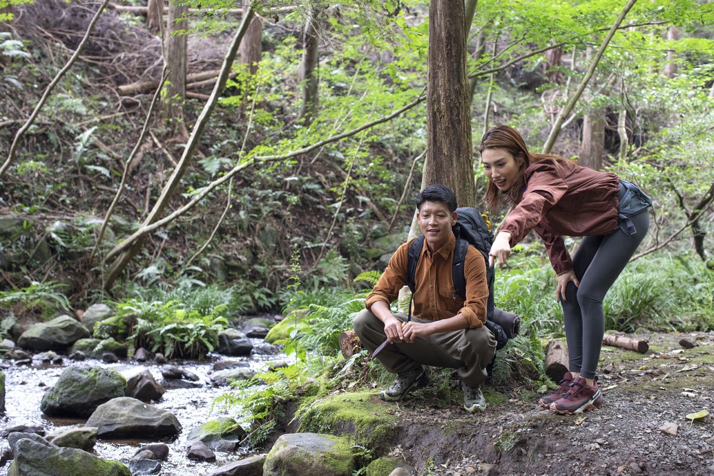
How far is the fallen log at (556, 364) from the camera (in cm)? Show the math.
Edges: (556, 340), (556, 383)
Physical span ≈ 33.7 cm
Span in the image = 383 - 340 = 43 px
Focal length ≈ 510 px
Distance = focal length · physical span / span in the image = 510 · 33.7 / 43 = 399.7 cm
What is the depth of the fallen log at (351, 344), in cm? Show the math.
Edges: (341, 332), (350, 357)
Physical span ≈ 23.3 cm
Span in the image = √((350 - 341)² + (357 - 332)²) = 27 px
Distance = focal length · physical span / span in the image = 510 · 23.3 / 27 = 440.1 cm
